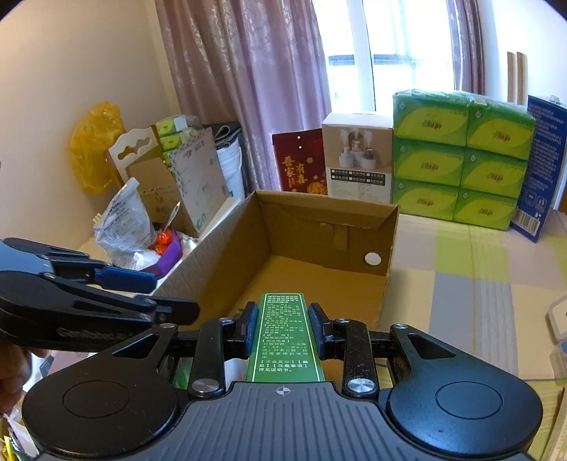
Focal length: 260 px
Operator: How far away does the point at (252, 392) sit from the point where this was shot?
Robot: 56 mm
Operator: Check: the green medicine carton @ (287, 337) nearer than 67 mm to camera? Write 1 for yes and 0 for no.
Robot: 0
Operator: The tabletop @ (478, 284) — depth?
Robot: 330 mm
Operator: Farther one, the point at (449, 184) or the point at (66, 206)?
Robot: the point at (66, 206)
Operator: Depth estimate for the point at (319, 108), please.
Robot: 1303 mm
